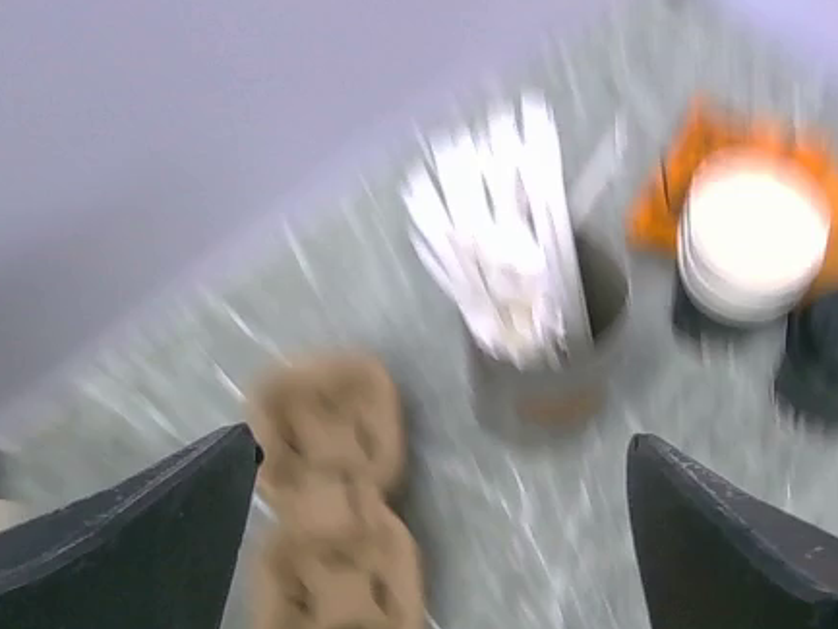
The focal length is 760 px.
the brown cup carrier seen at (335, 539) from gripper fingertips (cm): 36.9
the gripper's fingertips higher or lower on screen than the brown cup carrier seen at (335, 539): higher
